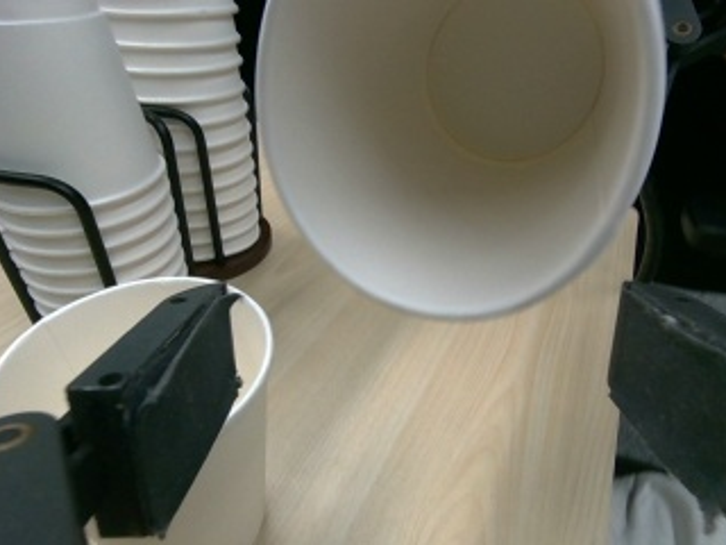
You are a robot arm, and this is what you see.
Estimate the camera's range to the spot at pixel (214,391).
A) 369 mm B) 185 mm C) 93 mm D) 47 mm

C

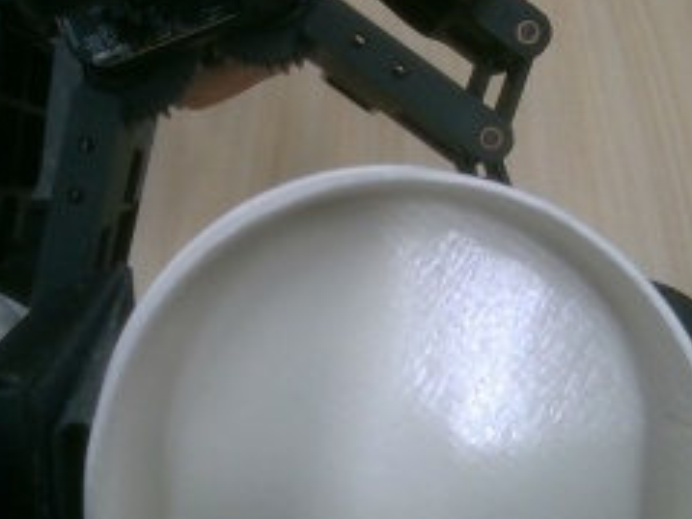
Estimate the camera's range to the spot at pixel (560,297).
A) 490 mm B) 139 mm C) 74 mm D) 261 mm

C

